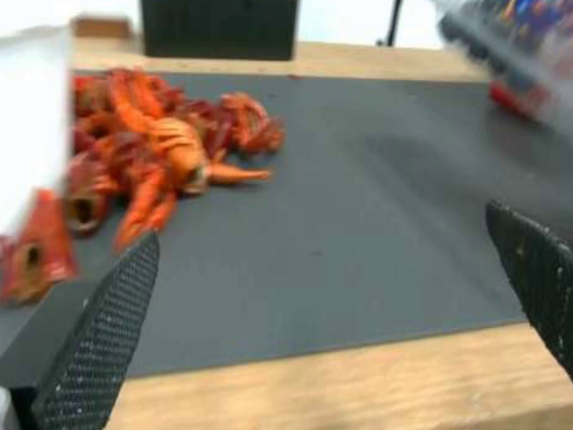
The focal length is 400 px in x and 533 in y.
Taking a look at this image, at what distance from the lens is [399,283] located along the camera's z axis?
0.222m

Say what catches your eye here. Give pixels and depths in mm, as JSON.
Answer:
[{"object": "container", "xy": [571, 53], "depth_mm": 236}]

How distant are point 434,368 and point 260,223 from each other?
0.122 metres

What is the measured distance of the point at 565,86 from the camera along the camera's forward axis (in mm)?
224

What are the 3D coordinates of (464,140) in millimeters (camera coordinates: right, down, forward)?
(184, -58, 402)

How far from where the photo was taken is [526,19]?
0.856ft

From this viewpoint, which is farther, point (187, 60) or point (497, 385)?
point (187, 60)

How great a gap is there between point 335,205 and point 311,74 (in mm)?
318

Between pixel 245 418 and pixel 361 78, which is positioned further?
pixel 361 78

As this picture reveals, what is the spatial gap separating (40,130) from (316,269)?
15.5 centimetres

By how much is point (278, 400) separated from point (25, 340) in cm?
10.6

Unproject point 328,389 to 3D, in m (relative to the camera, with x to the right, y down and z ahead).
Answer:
(0.018, 0.055, 0.168)

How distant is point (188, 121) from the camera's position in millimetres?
299

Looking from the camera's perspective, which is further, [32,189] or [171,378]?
[32,189]

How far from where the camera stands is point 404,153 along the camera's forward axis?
36.2 centimetres

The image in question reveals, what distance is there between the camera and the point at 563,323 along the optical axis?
90 millimetres

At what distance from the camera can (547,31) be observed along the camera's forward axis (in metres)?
0.251

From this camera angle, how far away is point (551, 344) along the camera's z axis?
94 millimetres
